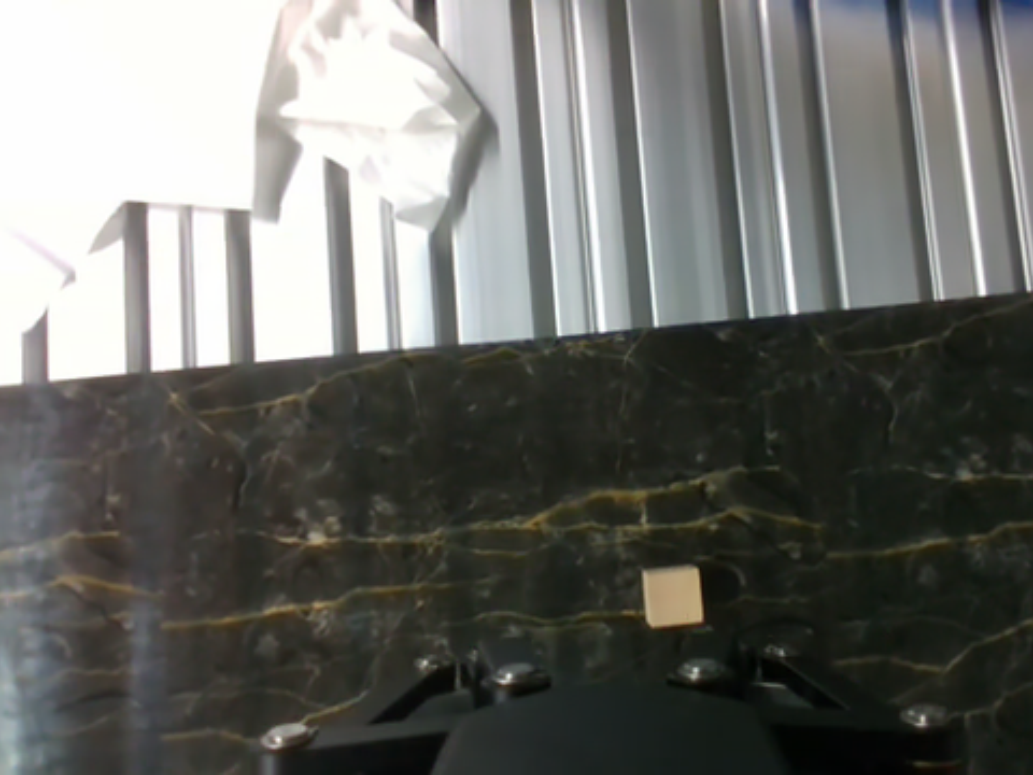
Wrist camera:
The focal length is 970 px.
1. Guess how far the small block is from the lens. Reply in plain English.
Somewhere near 0.367 metres.
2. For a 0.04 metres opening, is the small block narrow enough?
yep
